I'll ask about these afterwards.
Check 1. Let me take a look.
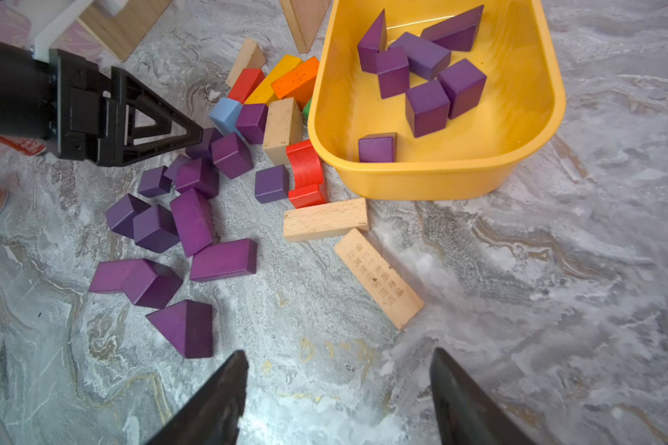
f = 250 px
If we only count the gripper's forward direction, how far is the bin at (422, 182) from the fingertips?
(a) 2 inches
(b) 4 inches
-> b
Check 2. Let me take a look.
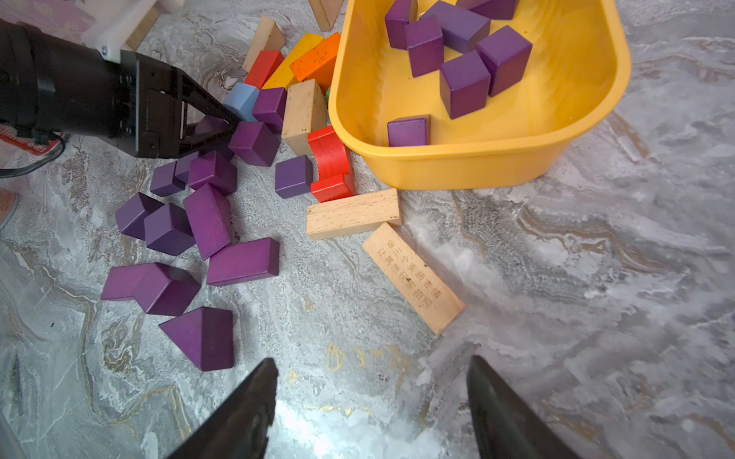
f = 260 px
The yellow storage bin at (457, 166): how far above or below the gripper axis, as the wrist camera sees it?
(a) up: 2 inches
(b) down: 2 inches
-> a
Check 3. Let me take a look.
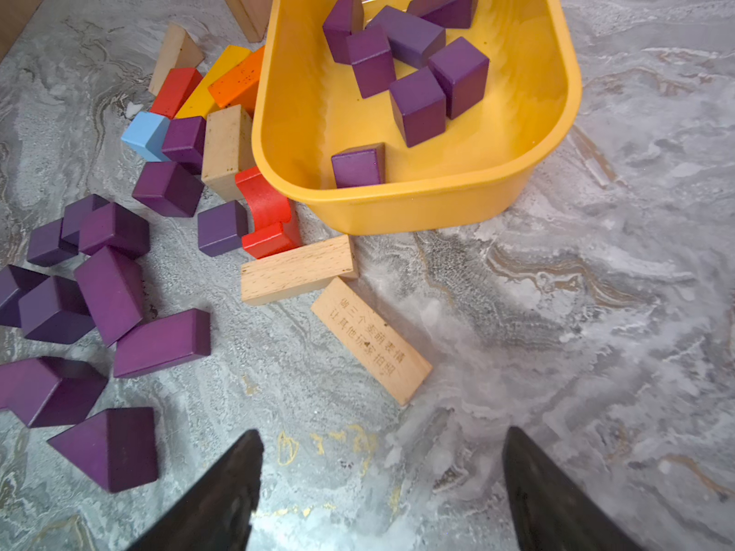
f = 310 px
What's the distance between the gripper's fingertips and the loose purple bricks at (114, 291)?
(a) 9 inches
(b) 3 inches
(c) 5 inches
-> a
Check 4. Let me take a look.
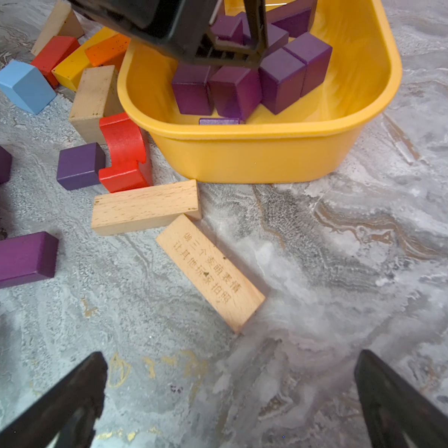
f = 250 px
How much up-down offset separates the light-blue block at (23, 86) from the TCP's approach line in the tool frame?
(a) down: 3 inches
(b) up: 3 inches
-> b
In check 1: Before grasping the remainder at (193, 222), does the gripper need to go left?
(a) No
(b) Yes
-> b
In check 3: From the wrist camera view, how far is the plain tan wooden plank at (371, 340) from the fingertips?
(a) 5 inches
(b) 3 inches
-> b
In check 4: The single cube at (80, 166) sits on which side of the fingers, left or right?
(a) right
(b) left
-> b
